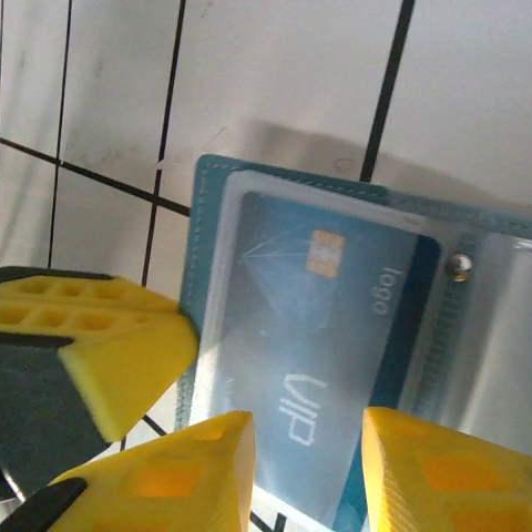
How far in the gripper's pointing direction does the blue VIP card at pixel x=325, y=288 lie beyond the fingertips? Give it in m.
0.029

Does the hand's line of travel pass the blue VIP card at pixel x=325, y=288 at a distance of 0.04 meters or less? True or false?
True

